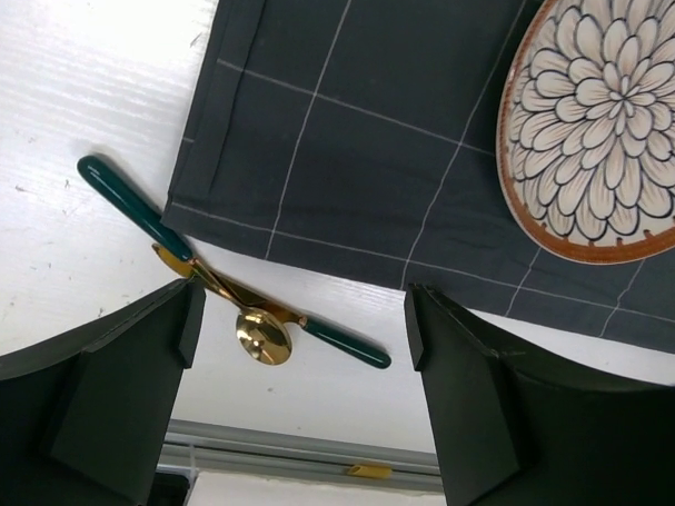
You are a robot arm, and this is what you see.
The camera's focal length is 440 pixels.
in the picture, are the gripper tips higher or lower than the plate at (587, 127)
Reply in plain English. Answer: The gripper tips are lower in the picture.
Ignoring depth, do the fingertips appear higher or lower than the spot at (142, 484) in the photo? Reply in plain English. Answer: In the photo, the fingertips appear higher than the spot at (142, 484).
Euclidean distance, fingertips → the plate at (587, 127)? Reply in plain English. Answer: Looks like 24.0 cm.
